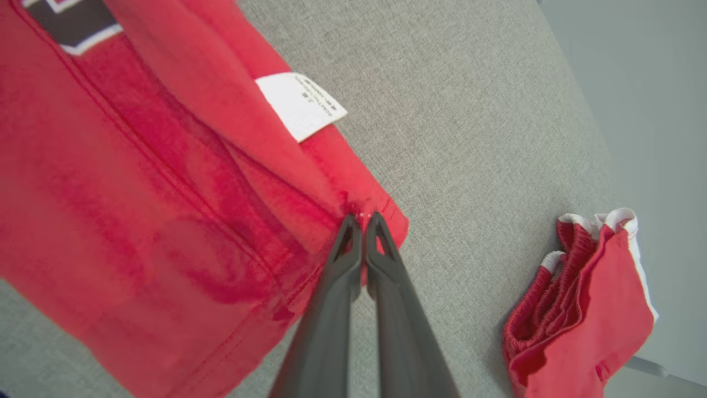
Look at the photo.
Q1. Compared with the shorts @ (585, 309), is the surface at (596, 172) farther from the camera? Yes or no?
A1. Yes.

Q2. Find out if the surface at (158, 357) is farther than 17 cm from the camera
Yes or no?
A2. No.

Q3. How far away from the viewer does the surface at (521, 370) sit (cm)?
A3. Estimated at 16.6 cm.

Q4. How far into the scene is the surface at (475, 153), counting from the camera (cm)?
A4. 19.1 cm, roughly.

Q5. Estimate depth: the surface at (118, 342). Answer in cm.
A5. It's about 10.8 cm away.

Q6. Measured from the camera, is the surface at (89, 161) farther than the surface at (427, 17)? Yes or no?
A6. No.

